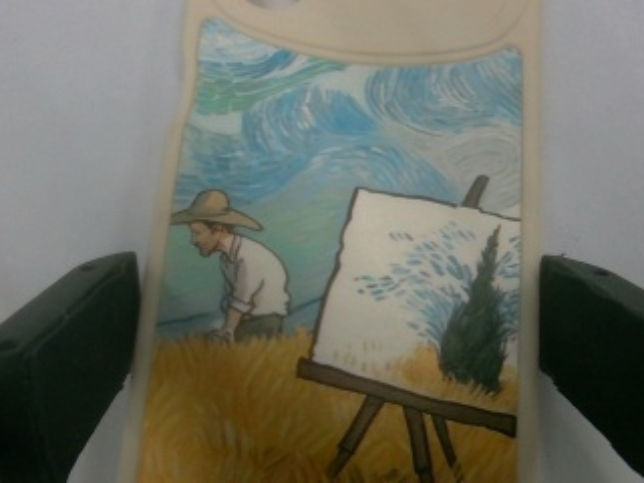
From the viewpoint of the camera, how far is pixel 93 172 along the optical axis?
0.104 metres

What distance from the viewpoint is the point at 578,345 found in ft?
0.253

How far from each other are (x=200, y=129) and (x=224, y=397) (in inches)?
2.19

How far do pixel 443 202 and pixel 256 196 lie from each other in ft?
0.128

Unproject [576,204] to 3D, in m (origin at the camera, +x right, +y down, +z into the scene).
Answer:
(0.062, -0.009, 0.110)

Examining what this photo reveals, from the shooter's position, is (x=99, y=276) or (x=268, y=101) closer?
(x=99, y=276)

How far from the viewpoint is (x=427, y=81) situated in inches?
3.84

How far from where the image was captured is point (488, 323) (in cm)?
8.9

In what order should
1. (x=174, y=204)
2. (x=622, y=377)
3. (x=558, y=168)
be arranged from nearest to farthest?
(x=622, y=377)
(x=174, y=204)
(x=558, y=168)

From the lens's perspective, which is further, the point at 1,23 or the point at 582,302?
the point at 1,23

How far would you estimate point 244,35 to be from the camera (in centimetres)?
9.7

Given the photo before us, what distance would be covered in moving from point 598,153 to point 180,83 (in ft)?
0.347

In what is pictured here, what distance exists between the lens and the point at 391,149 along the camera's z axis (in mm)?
94

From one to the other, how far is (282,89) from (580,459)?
0.345 ft

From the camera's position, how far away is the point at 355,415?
3.32 inches

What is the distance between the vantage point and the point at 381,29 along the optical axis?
0.325 feet

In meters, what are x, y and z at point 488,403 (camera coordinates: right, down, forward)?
(0.032, 0.031, 0.087)
